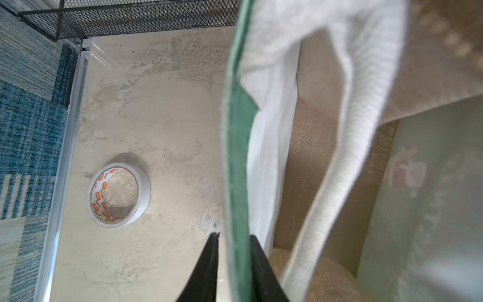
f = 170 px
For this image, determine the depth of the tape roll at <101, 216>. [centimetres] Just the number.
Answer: 26.2
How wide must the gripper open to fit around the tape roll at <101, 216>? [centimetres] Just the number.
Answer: 9.6
